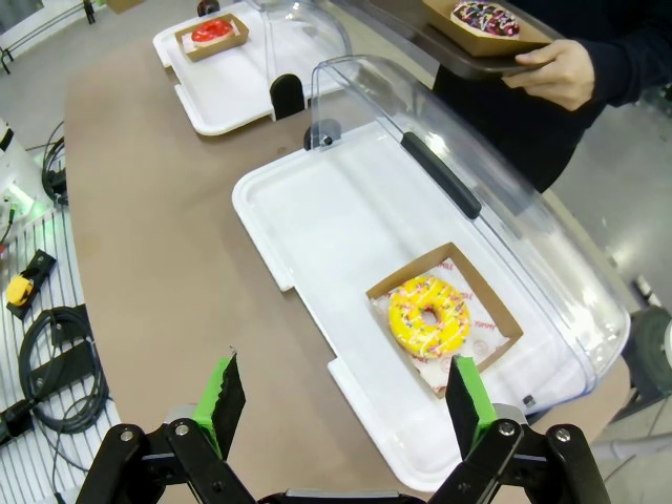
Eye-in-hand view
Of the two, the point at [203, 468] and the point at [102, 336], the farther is the point at [102, 336].
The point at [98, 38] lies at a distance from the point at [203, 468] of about 3454 millimeters.
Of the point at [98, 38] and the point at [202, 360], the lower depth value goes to the point at [202, 360].
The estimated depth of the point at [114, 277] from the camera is 461 millimeters.
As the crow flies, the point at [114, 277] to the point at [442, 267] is 433 millimeters.
